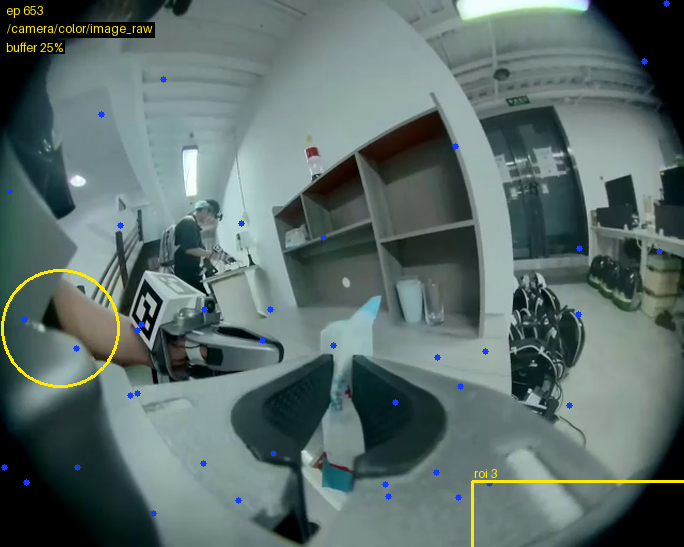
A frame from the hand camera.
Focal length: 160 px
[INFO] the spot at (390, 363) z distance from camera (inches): 3.5
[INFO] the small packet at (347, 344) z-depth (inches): 4.4
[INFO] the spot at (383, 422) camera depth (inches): 2.6
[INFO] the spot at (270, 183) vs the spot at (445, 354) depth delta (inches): 29.0
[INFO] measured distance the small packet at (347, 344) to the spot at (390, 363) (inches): 1.4
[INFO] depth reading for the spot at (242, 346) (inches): 5.5
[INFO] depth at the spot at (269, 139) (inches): 36.7
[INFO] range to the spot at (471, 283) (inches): 15.9
